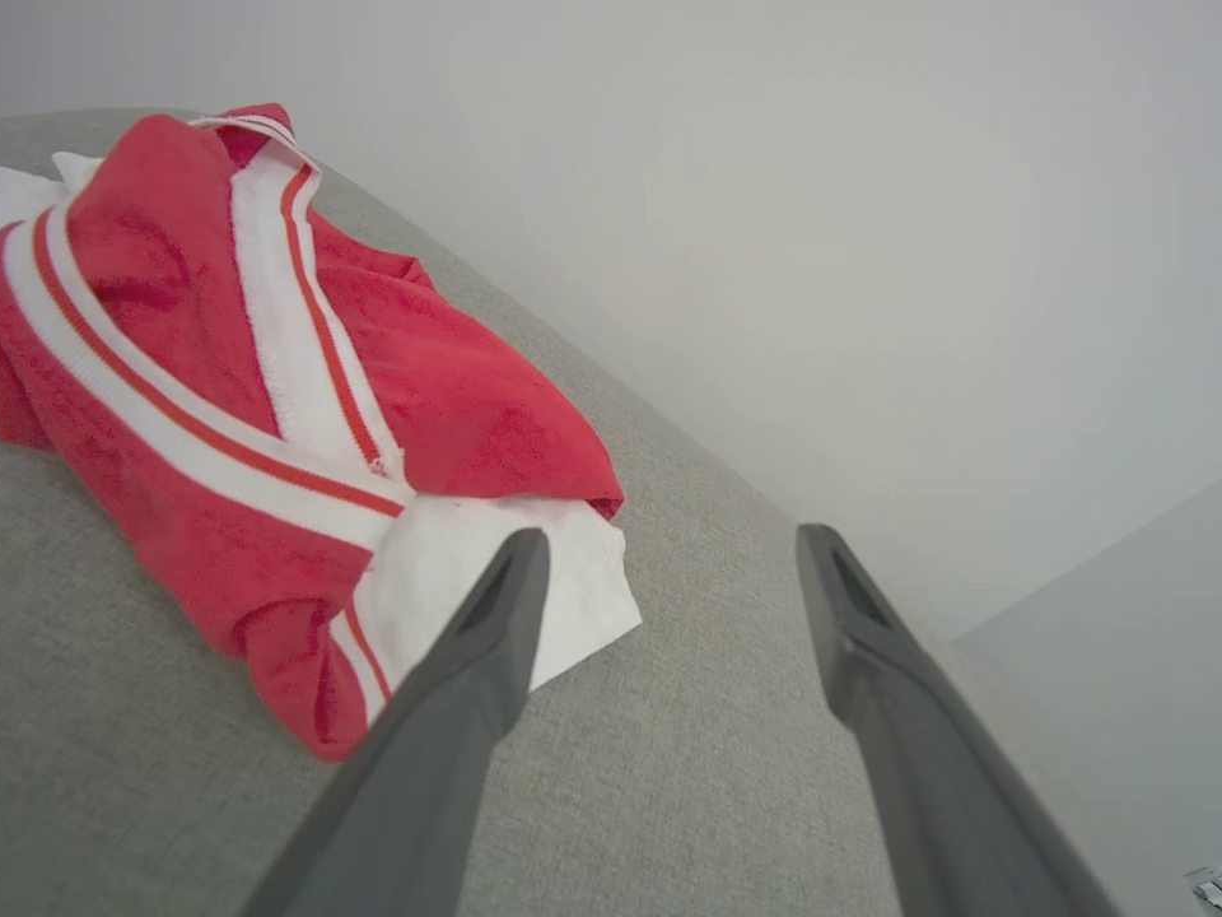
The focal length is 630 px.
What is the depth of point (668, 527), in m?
0.32
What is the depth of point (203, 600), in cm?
13.4
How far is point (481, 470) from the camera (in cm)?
19.9
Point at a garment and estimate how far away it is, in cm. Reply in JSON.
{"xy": [312, 437], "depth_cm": 14.2}
